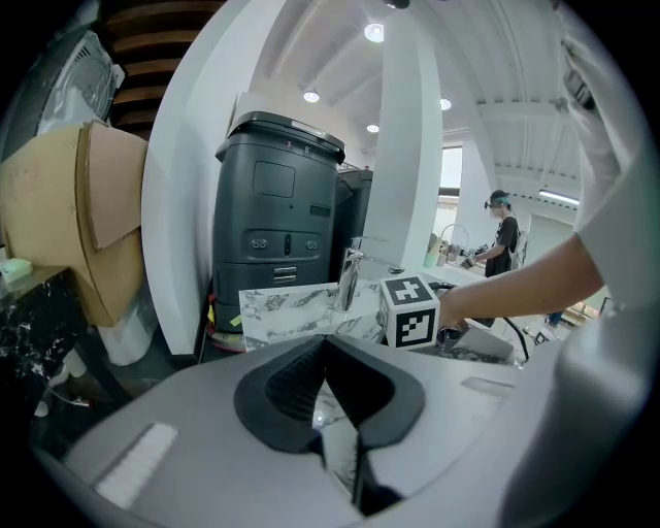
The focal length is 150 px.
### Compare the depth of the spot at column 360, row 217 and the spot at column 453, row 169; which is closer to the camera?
spot at column 360, row 217

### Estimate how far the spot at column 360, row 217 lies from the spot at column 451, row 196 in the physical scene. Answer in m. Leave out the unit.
6.031

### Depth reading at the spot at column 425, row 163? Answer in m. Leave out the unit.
0.483

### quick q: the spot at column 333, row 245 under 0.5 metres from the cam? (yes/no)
no

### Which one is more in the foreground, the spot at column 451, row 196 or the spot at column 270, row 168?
spot at column 270, row 168

